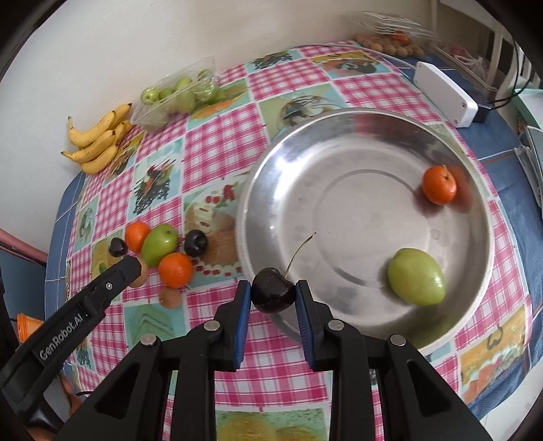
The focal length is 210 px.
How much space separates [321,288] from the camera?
0.169 meters

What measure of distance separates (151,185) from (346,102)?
31.4 centimetres

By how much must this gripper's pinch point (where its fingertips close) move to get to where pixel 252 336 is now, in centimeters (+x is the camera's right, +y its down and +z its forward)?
(-1.7, 5.6, 4.2)

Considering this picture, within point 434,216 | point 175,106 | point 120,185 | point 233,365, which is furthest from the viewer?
point 120,185

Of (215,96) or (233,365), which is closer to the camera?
(233,365)

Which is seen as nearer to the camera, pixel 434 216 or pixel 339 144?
pixel 434 216

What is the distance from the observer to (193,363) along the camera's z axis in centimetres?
5.7

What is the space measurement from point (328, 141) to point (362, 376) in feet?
0.694

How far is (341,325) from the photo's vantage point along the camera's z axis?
0.078 meters

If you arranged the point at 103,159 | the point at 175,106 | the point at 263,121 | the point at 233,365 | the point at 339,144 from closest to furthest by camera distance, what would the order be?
the point at 233,365 < the point at 339,144 < the point at 263,121 < the point at 175,106 < the point at 103,159

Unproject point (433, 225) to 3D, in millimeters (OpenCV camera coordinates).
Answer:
(155, -8, 154)

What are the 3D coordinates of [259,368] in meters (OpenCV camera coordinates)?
(-0.010, 0.122, 0.158)

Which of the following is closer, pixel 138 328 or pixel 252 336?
pixel 252 336

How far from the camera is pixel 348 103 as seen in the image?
227mm

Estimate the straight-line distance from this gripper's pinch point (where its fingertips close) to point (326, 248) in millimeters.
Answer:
74

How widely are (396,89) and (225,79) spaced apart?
33.2 centimetres

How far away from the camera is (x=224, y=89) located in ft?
1.072

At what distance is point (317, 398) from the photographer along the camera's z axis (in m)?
0.134

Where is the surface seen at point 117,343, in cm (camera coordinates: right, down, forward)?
(-22.1, 16.0, 20.9)

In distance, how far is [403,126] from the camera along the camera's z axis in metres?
0.165

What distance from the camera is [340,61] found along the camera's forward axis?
0.877 feet

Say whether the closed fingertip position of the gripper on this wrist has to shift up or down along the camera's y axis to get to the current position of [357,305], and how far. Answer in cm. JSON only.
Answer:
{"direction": "down", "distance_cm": 2.3}

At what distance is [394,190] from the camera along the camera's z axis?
0.176 m

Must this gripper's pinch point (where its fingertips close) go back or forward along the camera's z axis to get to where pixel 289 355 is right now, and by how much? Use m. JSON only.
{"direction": "forward", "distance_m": 0.027}

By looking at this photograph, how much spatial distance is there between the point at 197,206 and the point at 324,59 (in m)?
0.355

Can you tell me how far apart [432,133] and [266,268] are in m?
0.210

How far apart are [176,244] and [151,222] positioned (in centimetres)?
8.0
